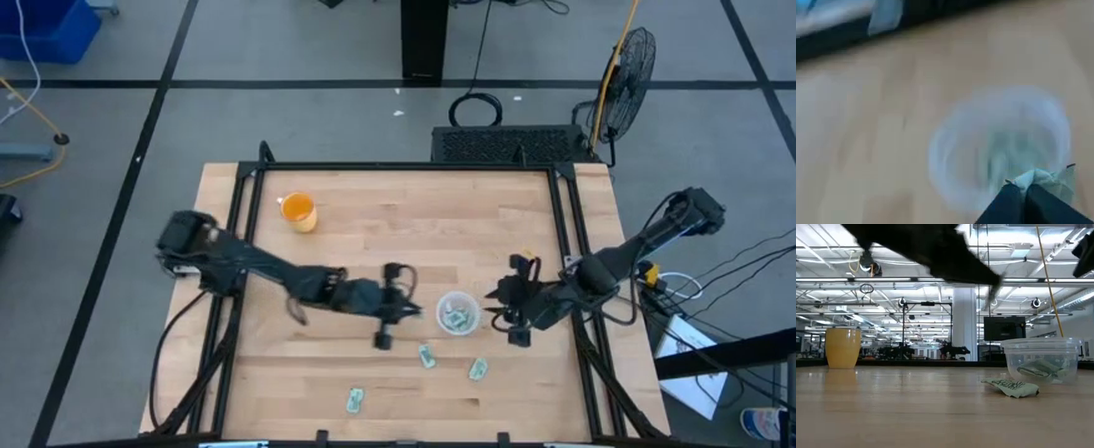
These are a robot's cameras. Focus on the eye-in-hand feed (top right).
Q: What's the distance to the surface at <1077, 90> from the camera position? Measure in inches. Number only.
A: 12.4
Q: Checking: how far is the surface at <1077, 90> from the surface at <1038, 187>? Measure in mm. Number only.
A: 246
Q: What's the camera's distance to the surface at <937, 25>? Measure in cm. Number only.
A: 49.8
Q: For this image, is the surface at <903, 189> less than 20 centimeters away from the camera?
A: Nope.
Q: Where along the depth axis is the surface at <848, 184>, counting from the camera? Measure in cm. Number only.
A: 32.8
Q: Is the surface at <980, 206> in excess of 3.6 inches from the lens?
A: Yep.
